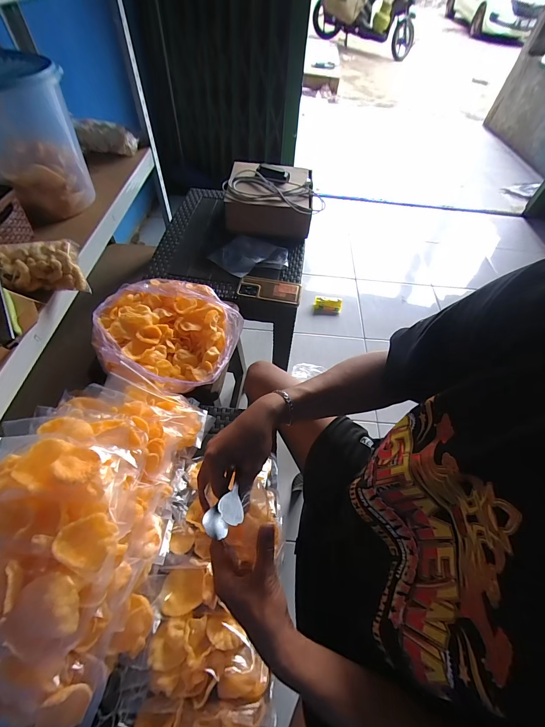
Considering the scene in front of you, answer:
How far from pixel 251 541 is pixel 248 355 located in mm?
1068

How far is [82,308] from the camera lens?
1.10 m

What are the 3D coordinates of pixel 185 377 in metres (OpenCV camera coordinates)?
(-0.177, 0.029, 0.626)

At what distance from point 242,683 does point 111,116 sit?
1.43 metres

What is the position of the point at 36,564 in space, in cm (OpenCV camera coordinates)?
(-23.5, 19.9, 30.7)

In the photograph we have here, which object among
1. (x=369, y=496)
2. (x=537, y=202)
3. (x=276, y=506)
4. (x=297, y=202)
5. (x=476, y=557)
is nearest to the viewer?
(x=476, y=557)

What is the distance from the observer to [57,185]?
2.132 ft

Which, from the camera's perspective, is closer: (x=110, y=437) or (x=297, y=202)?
(x=110, y=437)

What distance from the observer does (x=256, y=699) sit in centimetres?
37.7

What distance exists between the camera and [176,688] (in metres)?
0.38

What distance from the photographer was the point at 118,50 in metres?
0.78

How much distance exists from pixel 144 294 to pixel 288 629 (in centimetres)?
62.5

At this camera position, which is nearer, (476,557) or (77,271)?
(476,557)

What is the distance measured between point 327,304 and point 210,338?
0.93 meters

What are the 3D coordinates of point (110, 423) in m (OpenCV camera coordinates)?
(-0.217, 0.080, 0.413)

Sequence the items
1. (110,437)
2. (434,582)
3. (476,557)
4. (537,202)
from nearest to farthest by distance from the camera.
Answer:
(476,557) → (434,582) → (110,437) → (537,202)

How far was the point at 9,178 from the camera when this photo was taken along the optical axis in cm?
60.7

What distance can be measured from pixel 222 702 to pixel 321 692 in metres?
0.17

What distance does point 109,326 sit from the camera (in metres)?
0.62

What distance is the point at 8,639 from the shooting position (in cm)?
28.6

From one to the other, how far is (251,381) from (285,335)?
0.28 metres

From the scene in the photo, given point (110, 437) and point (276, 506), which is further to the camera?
point (276, 506)

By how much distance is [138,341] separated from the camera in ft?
1.95
